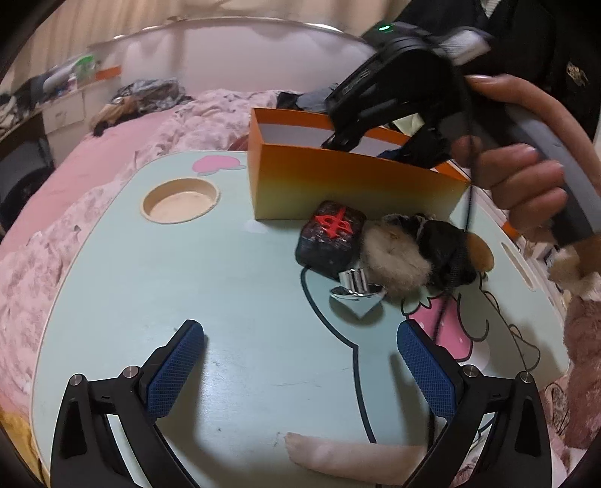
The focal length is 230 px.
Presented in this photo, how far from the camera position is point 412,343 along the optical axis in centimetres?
9.0

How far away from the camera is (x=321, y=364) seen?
0.376 feet

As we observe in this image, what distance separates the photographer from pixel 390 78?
0.316ft

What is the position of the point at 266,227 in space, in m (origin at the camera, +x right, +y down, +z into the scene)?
(-0.027, -0.022, 0.183)

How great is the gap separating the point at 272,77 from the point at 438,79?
1385mm

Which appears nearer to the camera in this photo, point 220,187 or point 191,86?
point 220,187

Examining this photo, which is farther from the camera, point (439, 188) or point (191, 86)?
point (191, 86)

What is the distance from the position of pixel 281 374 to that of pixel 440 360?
0.08 metres

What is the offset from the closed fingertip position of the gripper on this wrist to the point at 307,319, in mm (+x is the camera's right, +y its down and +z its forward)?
(4, 3, 2)

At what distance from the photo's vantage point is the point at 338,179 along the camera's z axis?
172 mm

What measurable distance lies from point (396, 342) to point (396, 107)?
15.0cm

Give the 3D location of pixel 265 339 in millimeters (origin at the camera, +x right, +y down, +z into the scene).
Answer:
(-19, 46, 119)

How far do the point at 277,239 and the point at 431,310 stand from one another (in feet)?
0.43

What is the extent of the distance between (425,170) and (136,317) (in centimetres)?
24.5

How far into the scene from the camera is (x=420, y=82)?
94 millimetres

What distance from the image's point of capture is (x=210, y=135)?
0.53 m

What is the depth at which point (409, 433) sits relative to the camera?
3.48 inches

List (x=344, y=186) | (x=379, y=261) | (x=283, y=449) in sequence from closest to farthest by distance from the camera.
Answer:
(x=283, y=449) < (x=379, y=261) < (x=344, y=186)

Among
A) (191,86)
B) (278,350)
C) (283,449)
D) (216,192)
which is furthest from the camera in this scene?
(191,86)

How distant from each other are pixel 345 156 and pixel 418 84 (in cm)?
7.6

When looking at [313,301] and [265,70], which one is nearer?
[313,301]

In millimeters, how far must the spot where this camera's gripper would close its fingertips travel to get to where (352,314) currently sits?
35

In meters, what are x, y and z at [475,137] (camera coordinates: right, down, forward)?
(0.098, -0.066, 0.089)

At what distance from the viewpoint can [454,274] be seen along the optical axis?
0.470 feet

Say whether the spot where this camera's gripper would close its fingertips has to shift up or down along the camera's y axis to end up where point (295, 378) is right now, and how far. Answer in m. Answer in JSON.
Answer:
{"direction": "down", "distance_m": 0.028}

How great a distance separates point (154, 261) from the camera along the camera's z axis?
139mm

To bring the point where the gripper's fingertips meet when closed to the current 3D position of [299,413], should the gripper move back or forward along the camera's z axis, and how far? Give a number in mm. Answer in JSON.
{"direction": "back", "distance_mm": 36}
